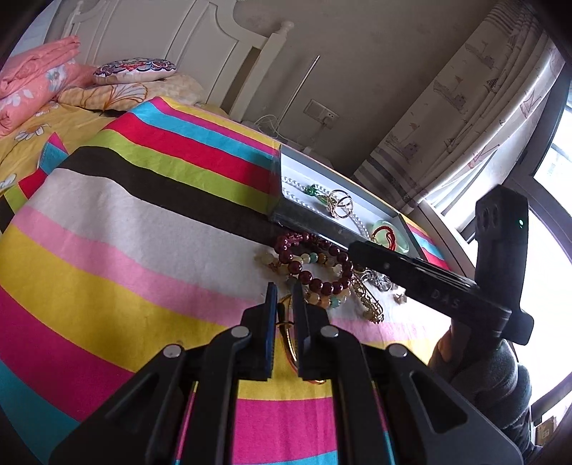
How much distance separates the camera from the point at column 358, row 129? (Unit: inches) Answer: Approximately 41.4 in
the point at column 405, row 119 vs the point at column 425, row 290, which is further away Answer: The point at column 405, row 119
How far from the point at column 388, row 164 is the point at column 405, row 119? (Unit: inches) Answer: Approximately 9.7 in
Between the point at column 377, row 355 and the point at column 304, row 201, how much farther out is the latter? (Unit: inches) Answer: Approximately 8.8 in
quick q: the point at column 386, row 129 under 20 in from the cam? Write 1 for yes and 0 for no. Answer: 0
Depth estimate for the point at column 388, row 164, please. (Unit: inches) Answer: Approximately 33.2 in
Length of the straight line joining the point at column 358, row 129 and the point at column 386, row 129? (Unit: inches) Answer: Approximately 6.7 in
